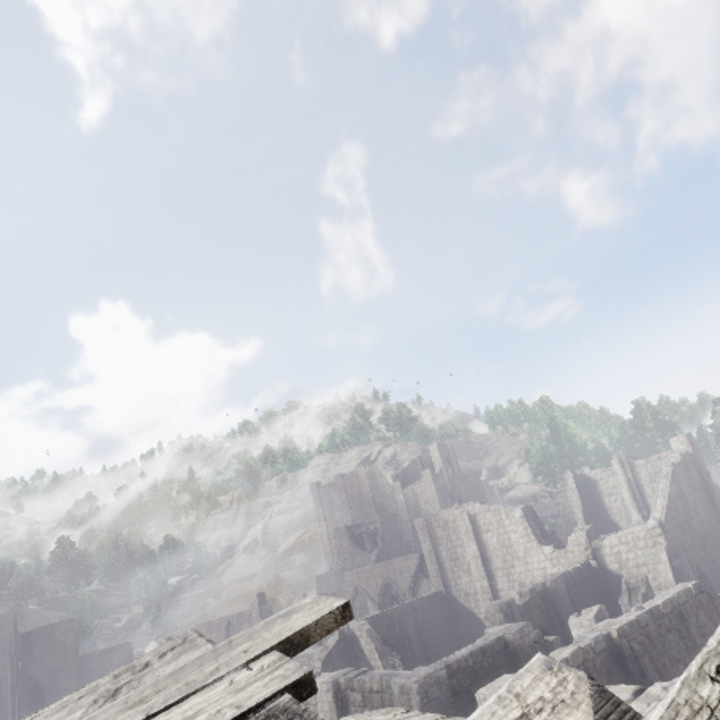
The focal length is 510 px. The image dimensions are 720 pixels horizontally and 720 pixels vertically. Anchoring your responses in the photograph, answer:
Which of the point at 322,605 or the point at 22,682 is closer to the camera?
the point at 322,605

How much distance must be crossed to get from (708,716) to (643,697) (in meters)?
11.1

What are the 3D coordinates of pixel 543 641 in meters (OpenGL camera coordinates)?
(7.19, -11.13, -18.53)

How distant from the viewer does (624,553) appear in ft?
95.4

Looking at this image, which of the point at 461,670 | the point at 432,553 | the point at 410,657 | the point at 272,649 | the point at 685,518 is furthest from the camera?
the point at 432,553

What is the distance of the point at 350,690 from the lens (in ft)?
58.4

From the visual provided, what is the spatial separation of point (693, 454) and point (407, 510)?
40.9 meters

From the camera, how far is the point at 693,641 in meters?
16.2

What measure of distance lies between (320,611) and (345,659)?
35.2 metres

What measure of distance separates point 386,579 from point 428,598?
7.23 metres

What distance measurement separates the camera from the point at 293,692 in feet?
9.50

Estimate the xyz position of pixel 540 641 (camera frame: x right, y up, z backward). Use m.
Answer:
(7.03, -11.06, -18.43)

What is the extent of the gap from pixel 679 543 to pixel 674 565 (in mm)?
2185

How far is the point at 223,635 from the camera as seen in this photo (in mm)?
57034

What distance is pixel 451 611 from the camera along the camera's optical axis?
131 feet

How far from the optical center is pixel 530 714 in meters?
2.00

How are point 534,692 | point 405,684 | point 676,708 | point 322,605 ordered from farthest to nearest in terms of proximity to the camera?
point 405,684 → point 322,605 → point 534,692 → point 676,708

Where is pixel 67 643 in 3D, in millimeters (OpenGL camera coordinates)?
(-34263, -34113, -61527)

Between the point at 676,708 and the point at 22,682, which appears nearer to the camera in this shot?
the point at 676,708

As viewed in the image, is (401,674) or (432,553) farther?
(432,553)

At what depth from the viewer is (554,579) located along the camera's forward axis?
89.5 ft

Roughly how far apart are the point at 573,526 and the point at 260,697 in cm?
4501

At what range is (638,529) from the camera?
28481mm
